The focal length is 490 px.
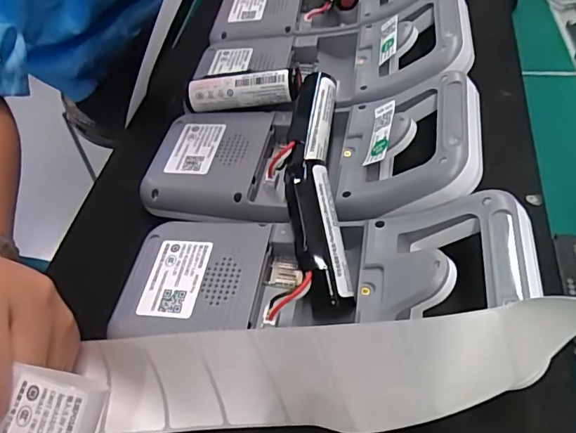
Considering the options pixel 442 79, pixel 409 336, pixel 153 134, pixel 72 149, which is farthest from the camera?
pixel 72 149

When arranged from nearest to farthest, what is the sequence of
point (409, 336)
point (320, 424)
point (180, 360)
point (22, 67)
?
1. point (409, 336)
2. point (320, 424)
3. point (180, 360)
4. point (22, 67)

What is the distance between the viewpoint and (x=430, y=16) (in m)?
0.299

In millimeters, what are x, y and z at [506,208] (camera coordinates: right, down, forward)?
(81, -3, 183)

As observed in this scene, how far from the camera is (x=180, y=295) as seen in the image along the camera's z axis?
0.697 feet

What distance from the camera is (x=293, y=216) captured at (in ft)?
0.704

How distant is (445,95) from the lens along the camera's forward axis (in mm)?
232

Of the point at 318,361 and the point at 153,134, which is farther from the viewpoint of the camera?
the point at 153,134

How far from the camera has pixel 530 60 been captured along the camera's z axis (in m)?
0.348

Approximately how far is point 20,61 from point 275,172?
8.33 inches

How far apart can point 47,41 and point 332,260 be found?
1.344 ft

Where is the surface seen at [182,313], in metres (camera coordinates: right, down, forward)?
(-0.044, 0.041, 0.206)

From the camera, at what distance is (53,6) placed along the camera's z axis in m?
0.450

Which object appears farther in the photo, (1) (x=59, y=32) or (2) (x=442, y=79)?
(1) (x=59, y=32)

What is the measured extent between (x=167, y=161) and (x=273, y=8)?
159mm

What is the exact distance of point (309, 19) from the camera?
352 millimetres

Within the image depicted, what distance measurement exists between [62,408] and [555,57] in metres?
0.366

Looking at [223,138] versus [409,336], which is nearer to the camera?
[409,336]

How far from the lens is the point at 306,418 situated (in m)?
0.172

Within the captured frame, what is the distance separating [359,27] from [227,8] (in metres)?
0.108

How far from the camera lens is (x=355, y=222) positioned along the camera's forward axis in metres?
0.222

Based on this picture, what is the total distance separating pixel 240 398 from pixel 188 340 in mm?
29

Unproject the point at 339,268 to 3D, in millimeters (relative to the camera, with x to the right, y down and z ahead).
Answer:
(21, 22, 204)
